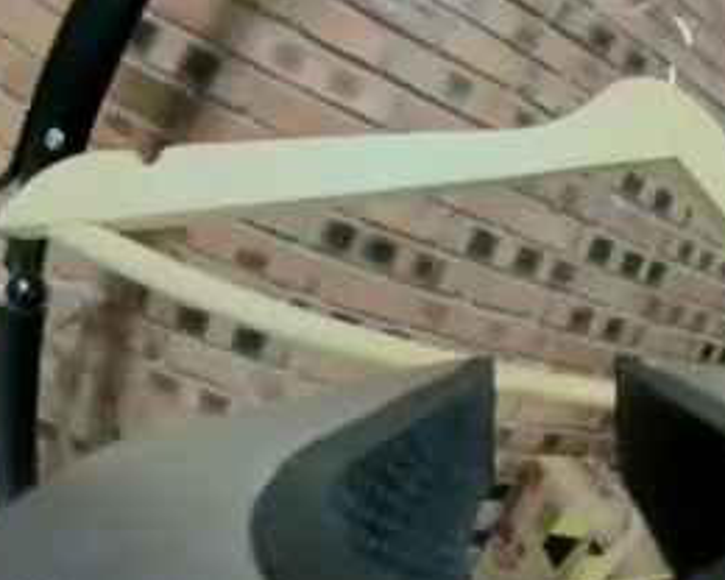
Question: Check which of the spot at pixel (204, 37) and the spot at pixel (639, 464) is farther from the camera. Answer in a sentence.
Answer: Of the spot at pixel (204, 37) and the spot at pixel (639, 464), the one with the larger depth is the spot at pixel (204, 37).

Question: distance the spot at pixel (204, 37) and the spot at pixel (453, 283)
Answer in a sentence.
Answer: The segment joining the spot at pixel (204, 37) and the spot at pixel (453, 283) has a length of 46.5 cm.

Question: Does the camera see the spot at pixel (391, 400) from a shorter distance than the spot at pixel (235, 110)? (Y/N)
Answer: Y

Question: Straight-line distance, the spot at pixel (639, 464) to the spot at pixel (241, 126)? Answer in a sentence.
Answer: Measured point to point, the spot at pixel (639, 464) and the spot at pixel (241, 126) are 55.7 cm apart.

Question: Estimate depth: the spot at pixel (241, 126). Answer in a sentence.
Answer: The camera sees the spot at pixel (241, 126) at a depth of 53.5 cm.

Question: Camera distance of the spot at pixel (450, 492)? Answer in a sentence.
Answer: The range from the camera to the spot at pixel (450, 492) is 9.4 cm.

